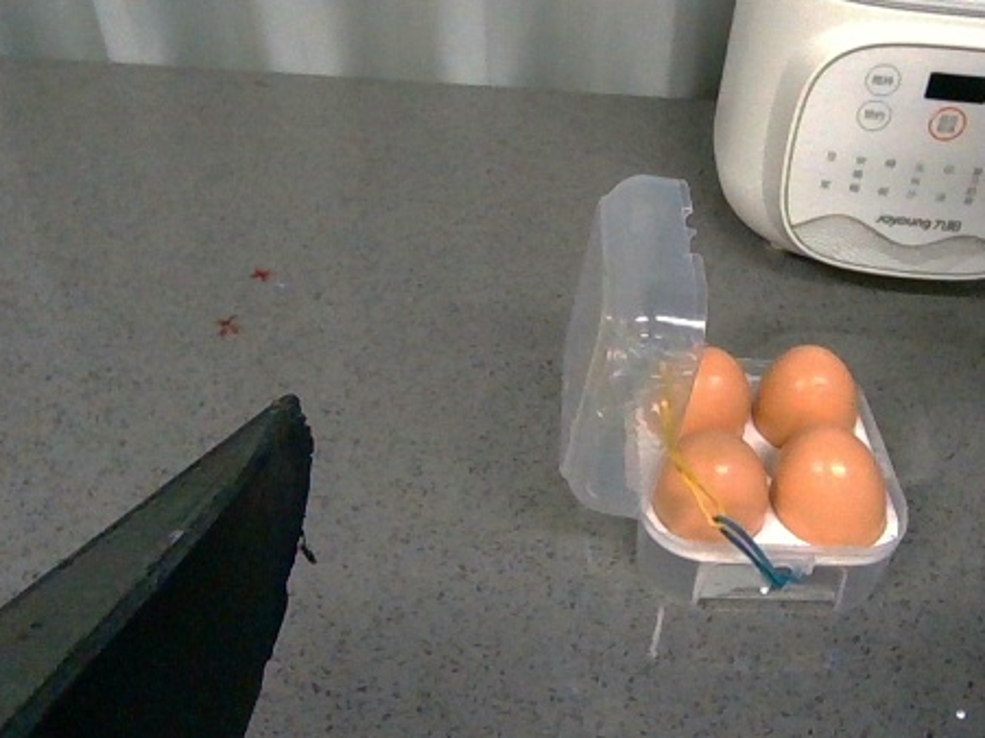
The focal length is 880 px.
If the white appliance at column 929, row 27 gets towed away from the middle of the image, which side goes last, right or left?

left

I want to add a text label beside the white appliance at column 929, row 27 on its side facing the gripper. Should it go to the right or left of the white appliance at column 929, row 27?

left

